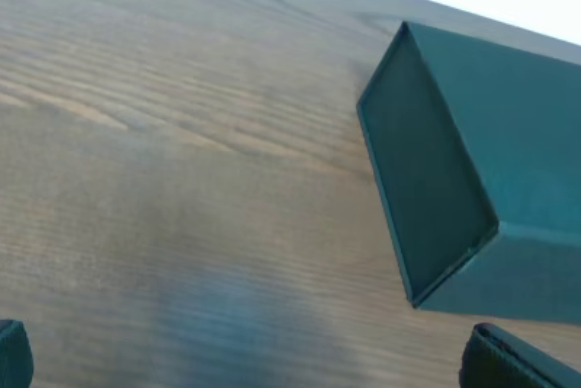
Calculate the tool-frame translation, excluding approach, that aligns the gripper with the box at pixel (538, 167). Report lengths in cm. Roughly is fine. right: 16, down: 3
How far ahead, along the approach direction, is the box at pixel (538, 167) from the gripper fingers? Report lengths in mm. 160
